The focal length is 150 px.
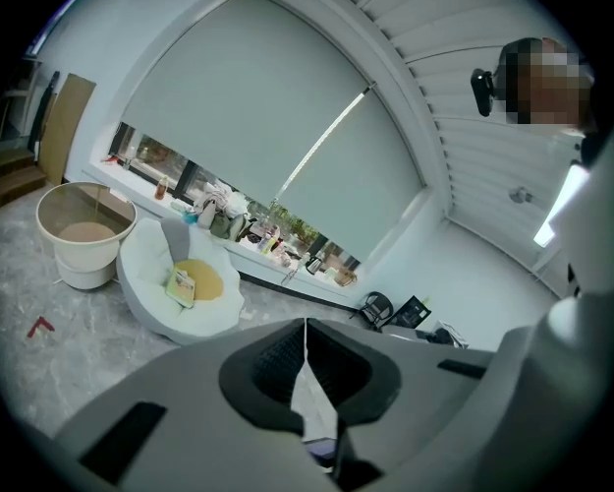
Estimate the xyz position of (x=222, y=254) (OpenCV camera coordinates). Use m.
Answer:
(-0.716, 0.070, 1.154)

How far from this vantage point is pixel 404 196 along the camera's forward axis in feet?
6.487

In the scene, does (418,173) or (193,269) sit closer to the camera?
(193,269)

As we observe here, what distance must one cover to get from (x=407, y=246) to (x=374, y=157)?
1576 millimetres

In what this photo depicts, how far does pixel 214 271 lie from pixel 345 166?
160.9 centimetres

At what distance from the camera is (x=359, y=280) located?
2.291m

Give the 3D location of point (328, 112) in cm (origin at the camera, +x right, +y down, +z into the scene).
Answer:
(21.1, -128.5, 114.0)

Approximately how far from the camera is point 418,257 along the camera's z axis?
2.444 metres

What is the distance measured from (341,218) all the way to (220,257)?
54.62 inches

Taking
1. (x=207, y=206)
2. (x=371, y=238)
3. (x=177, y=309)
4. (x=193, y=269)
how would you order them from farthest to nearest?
(x=371, y=238), (x=207, y=206), (x=193, y=269), (x=177, y=309)

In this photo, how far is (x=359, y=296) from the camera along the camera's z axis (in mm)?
2486

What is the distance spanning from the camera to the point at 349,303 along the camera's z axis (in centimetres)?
248.6

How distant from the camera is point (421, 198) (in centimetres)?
199.5

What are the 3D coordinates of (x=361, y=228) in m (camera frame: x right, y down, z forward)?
(0.748, -0.239, 1.978)

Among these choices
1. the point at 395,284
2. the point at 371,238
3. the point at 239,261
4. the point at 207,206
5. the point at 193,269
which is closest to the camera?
the point at 193,269

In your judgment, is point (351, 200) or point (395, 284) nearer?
point (351, 200)

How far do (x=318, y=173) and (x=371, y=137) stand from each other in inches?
31.02

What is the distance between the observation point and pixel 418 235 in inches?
88.49

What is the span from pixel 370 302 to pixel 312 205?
7.032 ft

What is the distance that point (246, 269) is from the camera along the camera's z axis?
145.0 centimetres

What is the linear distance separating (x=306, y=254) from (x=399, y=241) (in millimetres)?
1512

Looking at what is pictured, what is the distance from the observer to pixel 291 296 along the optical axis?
6.123 ft

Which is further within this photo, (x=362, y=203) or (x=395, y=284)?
(x=395, y=284)
